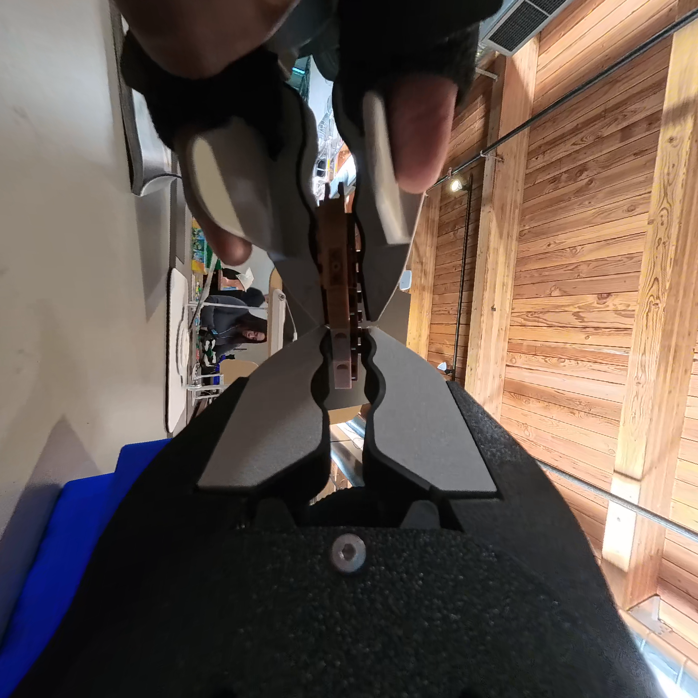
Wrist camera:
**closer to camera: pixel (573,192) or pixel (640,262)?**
pixel (640,262)

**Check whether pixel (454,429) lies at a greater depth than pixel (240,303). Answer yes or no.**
no

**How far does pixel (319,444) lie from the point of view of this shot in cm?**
7 centimeters

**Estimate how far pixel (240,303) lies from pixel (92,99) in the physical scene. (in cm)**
264 centimeters

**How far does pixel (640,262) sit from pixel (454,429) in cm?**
276 centimeters

